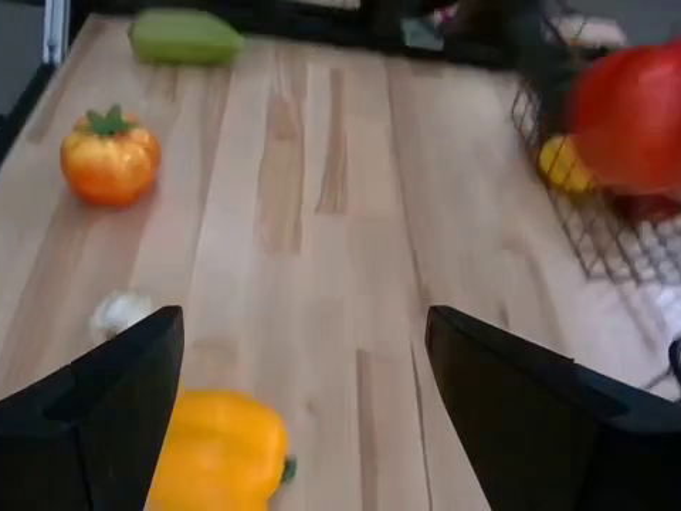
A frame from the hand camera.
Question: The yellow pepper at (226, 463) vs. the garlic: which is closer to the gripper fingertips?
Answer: The yellow pepper.

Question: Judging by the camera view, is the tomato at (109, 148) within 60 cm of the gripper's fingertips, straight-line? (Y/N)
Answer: Y.

